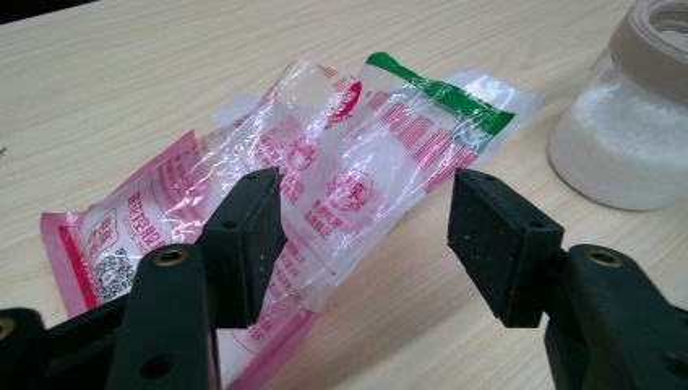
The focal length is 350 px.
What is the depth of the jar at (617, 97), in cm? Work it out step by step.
Real size ≈ 10.0 cm
Opposite edges: (617, 28), (617, 207)
Apparent size = 207 − 28 = 179 px
Depth = focal length × real size / apparent size = 350 × 10.0 / 179 = 19.6 cm
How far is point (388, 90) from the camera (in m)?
0.169
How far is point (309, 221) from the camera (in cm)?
15.2
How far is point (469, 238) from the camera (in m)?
0.098
